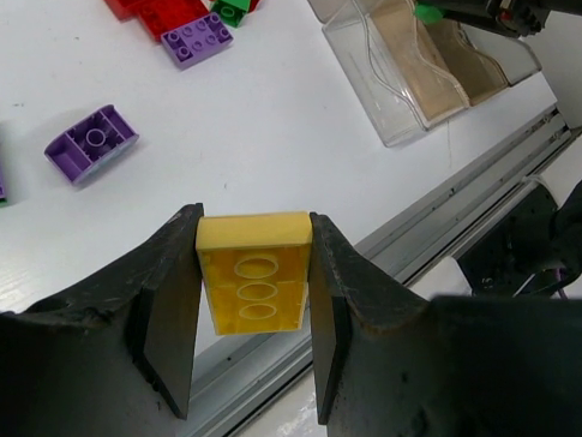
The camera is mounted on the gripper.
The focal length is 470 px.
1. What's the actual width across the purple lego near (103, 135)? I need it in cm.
3
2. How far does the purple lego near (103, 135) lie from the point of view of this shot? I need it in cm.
34
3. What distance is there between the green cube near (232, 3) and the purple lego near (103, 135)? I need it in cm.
18
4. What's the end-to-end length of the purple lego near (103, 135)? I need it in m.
0.06
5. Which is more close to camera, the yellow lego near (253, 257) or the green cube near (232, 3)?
yellow lego
